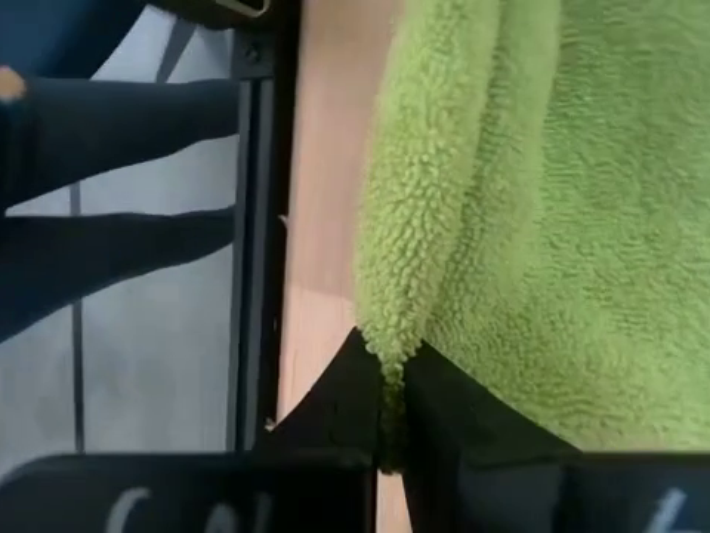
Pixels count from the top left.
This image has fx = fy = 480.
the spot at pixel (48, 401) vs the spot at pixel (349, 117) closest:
The spot at pixel (349, 117)
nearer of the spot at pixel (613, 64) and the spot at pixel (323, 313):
The spot at pixel (613, 64)
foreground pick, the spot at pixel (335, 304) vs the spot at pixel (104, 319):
The spot at pixel (335, 304)
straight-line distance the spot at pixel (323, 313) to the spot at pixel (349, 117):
0.08 metres
